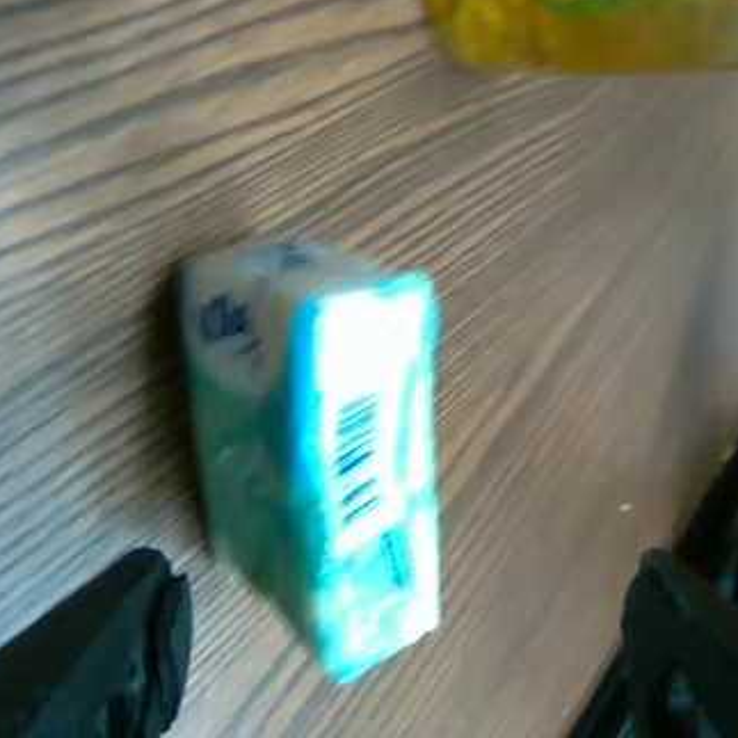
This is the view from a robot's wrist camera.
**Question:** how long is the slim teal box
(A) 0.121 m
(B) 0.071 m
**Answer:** B

